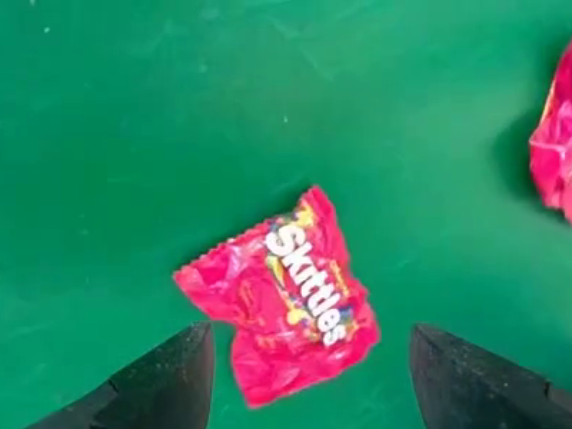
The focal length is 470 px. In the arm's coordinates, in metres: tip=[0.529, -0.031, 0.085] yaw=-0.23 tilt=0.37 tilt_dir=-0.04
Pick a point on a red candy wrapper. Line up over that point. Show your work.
Red candy wrapper: pixel (272, 283)
Spot straight below the gripper: (231, 264)
Offset right in the picture ≈ 0.015 m
Offset up in the picture ≈ -0.009 m
Picture right, in the arm's axes = (cos(yaw), sin(yaw)) = (cos(-0.23), sin(-0.23)) = (0.974, -0.228)
Picture up, in the arm's axes = (-sin(yaw), cos(yaw)) = (0.228, 0.974)
Move = offset right · picture right + offset up · picture up = 0.015 · (0.974, -0.228) + (-0.009) · (0.228, 0.974) = (0.013, -0.012) m
Goal = tip + move = (0.529, -0.031) + (0.013, -0.012) = (0.542, -0.043) m
Length of the move = √(0.013² + (-0.012)²) = 0.018 m
Lined up before moving (within 0.02 m)? 0.018 < 0.02, so yes
